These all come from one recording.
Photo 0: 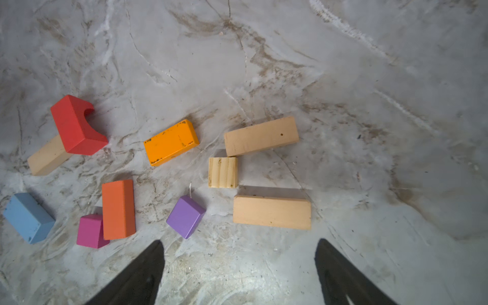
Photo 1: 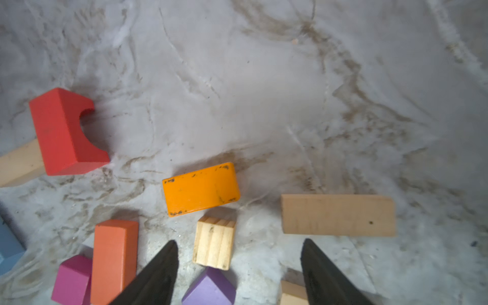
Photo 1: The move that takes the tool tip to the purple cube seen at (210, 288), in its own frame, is 2.1cm left, 5.6cm down and 1.0cm forward.
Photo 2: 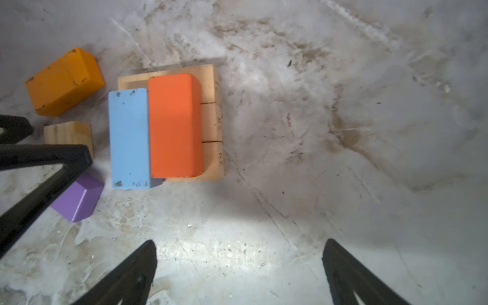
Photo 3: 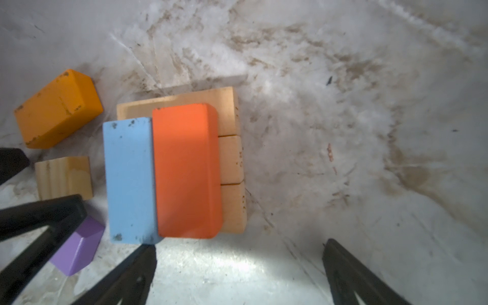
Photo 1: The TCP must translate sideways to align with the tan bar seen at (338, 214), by 7.1cm right.
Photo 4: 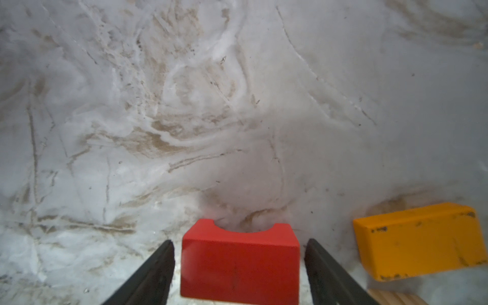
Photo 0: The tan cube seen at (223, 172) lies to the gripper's left.
